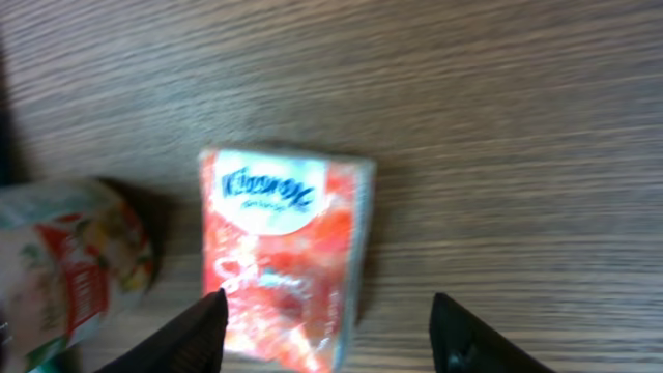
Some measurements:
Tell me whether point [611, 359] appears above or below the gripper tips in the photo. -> Below.
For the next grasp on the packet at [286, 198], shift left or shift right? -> Left.
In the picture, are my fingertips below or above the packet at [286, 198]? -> Below.
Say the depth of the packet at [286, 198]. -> ~10.2 cm.
